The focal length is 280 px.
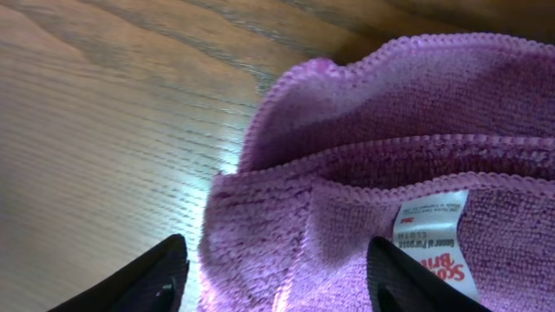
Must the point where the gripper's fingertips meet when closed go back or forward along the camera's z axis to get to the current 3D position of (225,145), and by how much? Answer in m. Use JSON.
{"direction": "forward", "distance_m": 0.023}

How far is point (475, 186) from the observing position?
0.276 feet

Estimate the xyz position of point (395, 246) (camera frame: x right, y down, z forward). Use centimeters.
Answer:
(3.6, 2.8, 8.5)

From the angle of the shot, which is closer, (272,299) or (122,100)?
(272,299)

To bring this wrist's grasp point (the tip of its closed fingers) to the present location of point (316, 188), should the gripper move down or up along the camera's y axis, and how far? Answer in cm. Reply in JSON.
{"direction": "up", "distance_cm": 2.4}

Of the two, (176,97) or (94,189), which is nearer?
(176,97)

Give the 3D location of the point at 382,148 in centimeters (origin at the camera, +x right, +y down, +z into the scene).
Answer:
(3.5, -0.2, 9.0)

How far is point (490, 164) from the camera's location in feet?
0.277

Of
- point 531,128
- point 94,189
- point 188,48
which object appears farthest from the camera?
point 94,189

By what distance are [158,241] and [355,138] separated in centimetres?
10.5

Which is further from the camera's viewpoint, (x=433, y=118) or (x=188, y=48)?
(x=188, y=48)

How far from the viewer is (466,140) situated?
0.279 feet

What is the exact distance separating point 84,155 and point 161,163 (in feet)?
0.137

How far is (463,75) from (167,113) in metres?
0.110

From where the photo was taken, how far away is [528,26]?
3.43 inches

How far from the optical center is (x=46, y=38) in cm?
12.5

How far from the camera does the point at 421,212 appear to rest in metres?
0.090

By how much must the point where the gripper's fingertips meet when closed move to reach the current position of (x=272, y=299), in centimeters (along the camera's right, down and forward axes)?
(-0.1, 1.7, 0.6)

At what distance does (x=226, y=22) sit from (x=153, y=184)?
3.07 inches

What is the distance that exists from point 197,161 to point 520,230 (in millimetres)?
118

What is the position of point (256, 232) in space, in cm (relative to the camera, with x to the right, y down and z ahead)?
(-0.6, 2.6, 9.4)

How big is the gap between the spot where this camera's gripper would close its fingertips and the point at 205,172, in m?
0.049

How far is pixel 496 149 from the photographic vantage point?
8.4 cm

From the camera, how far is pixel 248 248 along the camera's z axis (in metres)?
0.096

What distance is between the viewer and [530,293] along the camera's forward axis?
91mm

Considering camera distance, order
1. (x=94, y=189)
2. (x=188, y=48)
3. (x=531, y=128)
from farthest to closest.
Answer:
(x=94, y=189) → (x=188, y=48) → (x=531, y=128)
